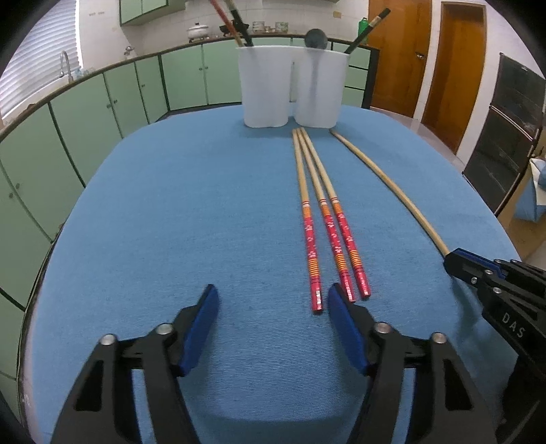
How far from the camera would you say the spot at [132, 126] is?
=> 125.6 cm
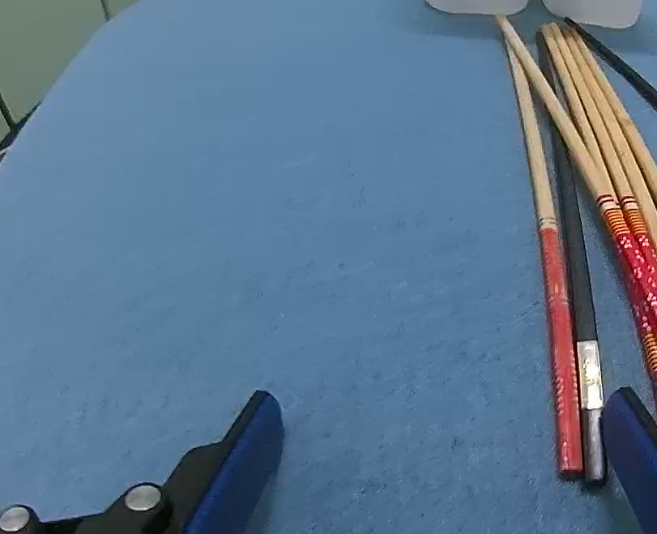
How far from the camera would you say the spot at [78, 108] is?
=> 24.5 cm
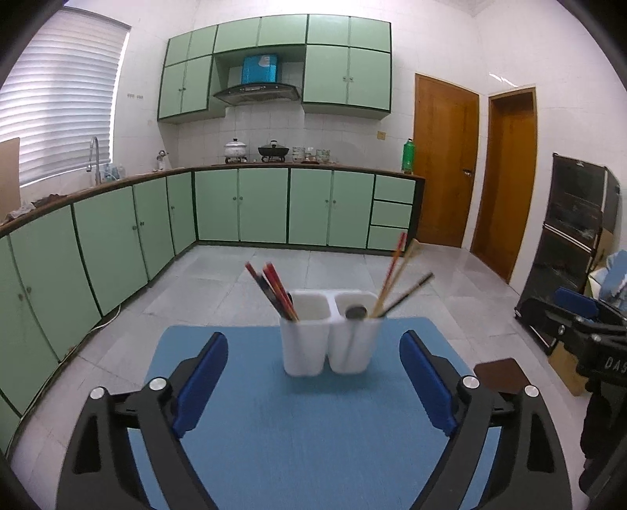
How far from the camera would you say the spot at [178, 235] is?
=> 181.6 cm
